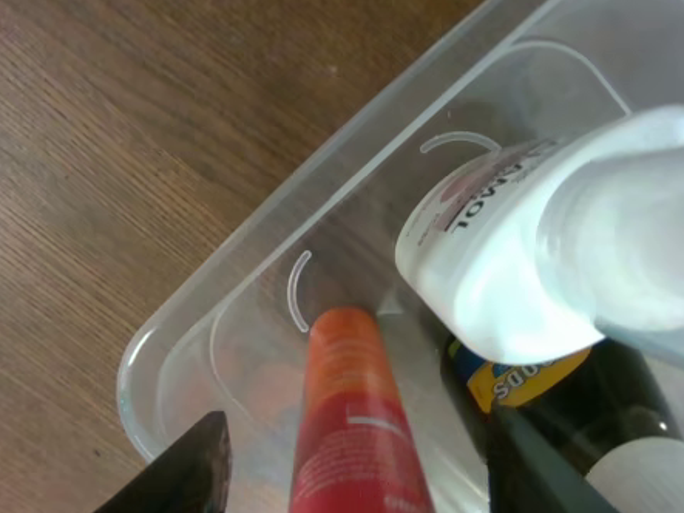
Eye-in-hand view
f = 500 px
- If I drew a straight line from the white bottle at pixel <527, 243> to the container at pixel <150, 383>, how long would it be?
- The distance is about 7.4 centimetres.
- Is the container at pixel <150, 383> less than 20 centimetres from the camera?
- yes
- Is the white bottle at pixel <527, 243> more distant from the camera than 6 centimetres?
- yes
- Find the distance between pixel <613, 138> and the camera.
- 8.8 centimetres.
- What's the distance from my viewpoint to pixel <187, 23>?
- I'd say 17.6 centimetres.
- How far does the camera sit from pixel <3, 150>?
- 18.1 centimetres or so.
